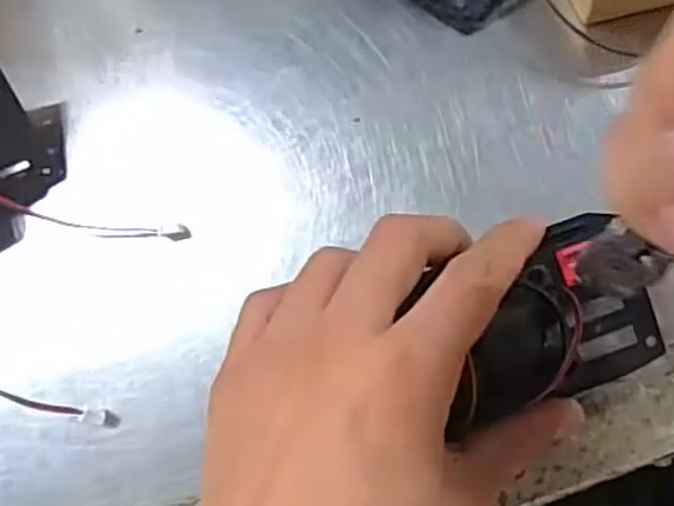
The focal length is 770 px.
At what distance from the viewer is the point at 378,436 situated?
0.207m

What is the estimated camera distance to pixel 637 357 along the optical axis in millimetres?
255

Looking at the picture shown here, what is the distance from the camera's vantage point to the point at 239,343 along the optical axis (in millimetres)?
263

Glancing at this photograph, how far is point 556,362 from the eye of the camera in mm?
244

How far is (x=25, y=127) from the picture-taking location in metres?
0.336

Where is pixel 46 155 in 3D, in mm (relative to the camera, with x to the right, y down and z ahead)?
(-113, -41, 342)

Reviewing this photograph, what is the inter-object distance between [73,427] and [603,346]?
198 millimetres

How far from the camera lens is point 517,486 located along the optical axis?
0.923ft

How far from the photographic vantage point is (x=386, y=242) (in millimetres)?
243

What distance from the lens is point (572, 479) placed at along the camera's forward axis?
276 mm

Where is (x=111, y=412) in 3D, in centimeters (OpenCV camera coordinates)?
(-7.9, 5.8, 31.7)

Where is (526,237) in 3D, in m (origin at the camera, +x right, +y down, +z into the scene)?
(0.064, -0.005, 0.250)

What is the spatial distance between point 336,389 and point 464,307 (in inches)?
1.72

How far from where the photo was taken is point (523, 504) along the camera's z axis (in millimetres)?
279
